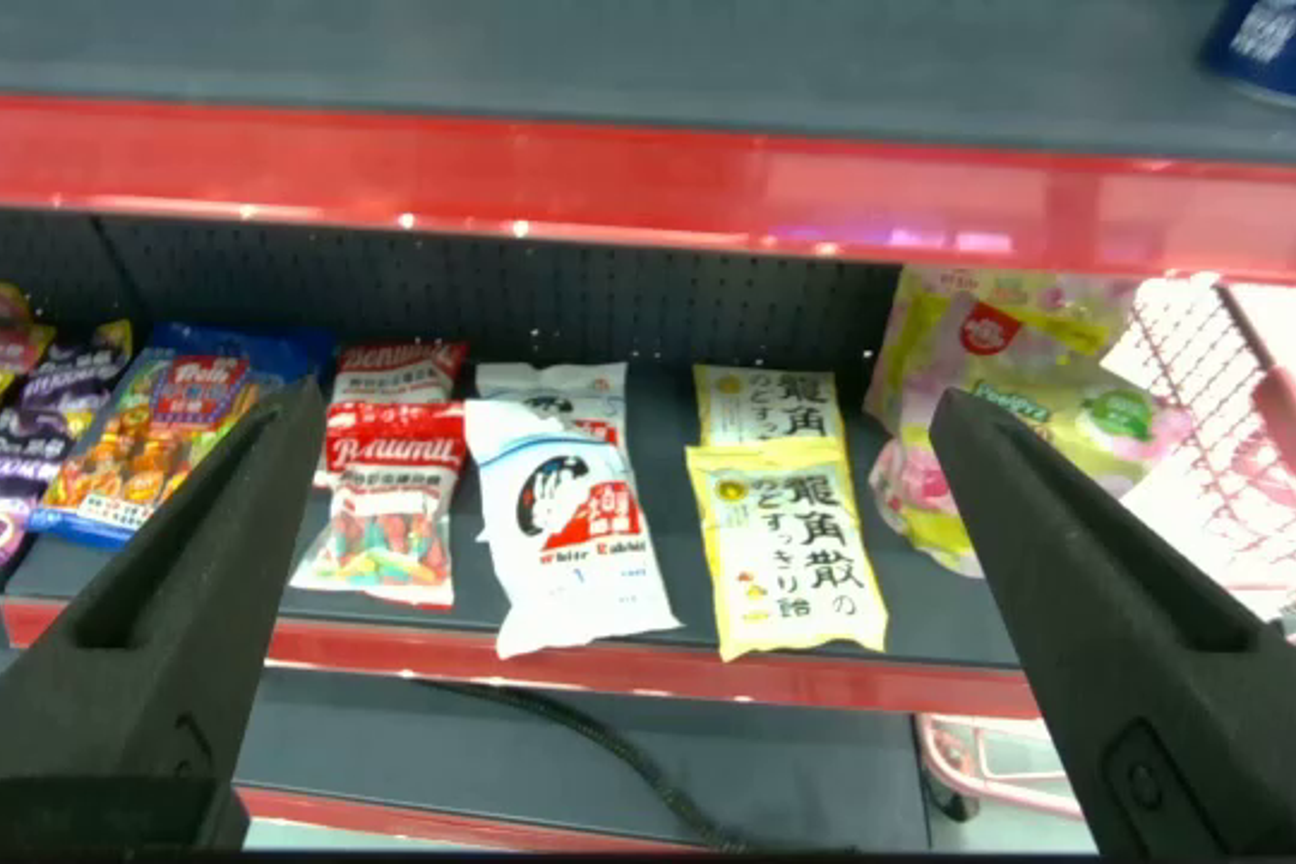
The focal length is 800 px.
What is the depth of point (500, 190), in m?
0.287
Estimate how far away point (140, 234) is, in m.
0.713
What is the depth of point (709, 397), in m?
0.722
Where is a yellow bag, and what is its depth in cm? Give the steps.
Position in the image: (798, 589)
Edges: (709, 562), (861, 535)
Apparent size = sqrt((861 - 709)**2 + (562 - 535)**2) = 154 px
Real size ~ 12.3 cm
Depth = focal length * real size / apparent size = 800 * 12.3 / 154 = 63.9 cm
